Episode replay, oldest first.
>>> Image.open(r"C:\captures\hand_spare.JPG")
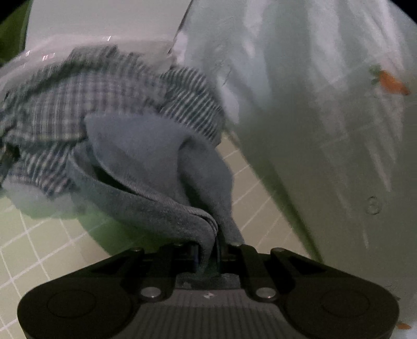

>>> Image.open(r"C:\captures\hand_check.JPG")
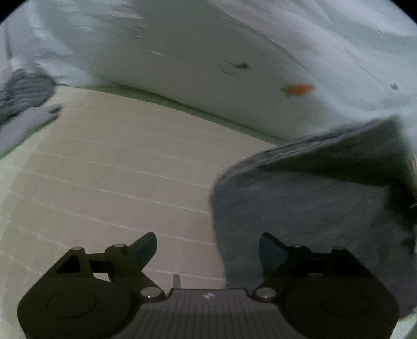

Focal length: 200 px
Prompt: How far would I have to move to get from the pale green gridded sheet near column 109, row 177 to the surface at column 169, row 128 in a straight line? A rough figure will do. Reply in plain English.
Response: They're about 16 centimeters apart.

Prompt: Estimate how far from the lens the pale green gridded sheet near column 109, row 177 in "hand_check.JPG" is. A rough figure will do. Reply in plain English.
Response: It's 25 centimeters away.

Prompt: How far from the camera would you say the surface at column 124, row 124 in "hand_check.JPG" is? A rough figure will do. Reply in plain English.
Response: Approximately 33 centimeters.

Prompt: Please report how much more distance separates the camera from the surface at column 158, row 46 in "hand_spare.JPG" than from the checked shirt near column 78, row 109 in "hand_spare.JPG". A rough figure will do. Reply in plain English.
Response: Approximately 20 centimeters.

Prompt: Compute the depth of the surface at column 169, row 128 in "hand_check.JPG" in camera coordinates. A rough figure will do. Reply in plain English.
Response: The surface at column 169, row 128 in "hand_check.JPG" sits about 36 centimeters away.

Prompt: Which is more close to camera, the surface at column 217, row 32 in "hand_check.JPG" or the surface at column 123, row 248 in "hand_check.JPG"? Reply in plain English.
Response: Should be the surface at column 123, row 248 in "hand_check.JPG".

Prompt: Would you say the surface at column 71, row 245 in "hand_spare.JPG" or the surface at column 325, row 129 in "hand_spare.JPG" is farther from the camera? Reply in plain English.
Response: The surface at column 325, row 129 in "hand_spare.JPG" is further.

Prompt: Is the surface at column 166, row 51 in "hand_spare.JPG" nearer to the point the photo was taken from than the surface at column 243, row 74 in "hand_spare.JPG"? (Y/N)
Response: N

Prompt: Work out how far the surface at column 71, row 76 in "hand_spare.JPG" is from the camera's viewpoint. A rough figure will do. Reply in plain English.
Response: Close to 16 centimeters.

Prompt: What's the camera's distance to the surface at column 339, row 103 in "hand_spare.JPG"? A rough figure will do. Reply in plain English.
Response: Approximately 22 centimeters.

